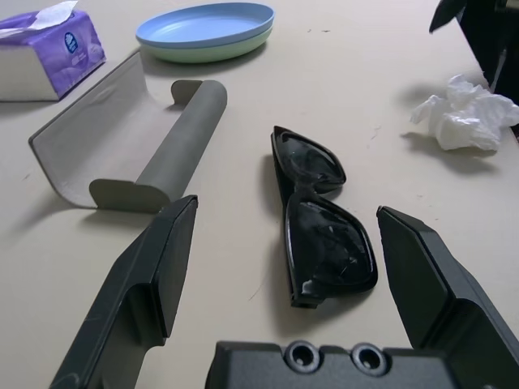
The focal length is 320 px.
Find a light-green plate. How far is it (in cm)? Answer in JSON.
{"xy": [208, 54], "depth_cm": 37.6}
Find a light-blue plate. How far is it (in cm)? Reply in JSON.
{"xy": [220, 23], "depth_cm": 46.4}
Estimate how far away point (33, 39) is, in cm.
31.1
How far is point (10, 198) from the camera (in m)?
0.234
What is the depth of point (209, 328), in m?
0.154
